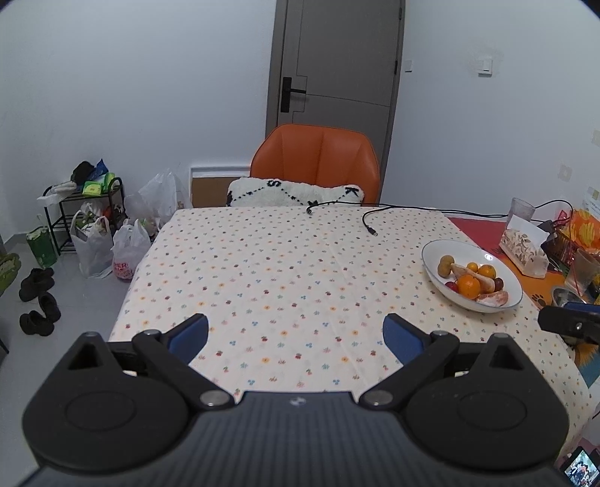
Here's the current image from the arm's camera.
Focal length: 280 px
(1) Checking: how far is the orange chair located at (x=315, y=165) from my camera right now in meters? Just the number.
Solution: 1.039
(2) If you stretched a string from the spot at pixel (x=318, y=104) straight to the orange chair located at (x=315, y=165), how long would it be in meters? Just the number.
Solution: 0.863
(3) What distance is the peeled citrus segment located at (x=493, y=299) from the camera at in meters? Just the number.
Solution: 0.365
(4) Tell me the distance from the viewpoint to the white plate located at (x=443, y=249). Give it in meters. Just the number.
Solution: 0.490
